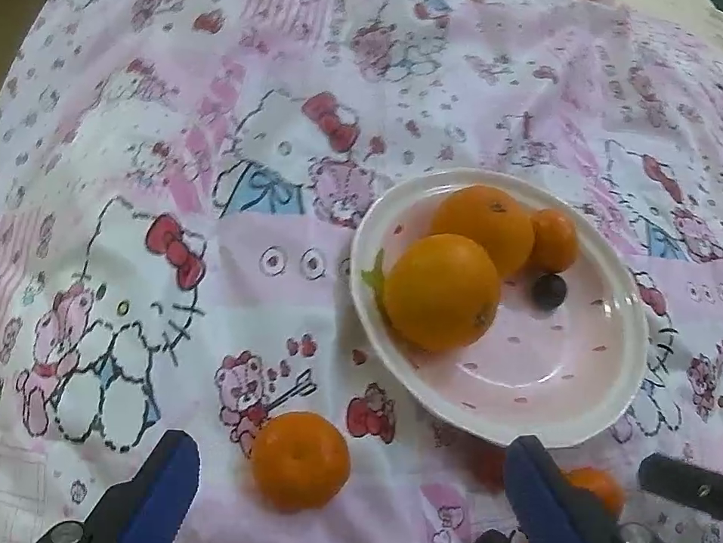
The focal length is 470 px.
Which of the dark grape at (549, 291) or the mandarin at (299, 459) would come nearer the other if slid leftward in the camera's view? the dark grape
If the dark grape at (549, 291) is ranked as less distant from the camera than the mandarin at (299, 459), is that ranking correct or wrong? wrong
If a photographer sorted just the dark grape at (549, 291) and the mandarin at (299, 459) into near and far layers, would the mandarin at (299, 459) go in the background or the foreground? the foreground
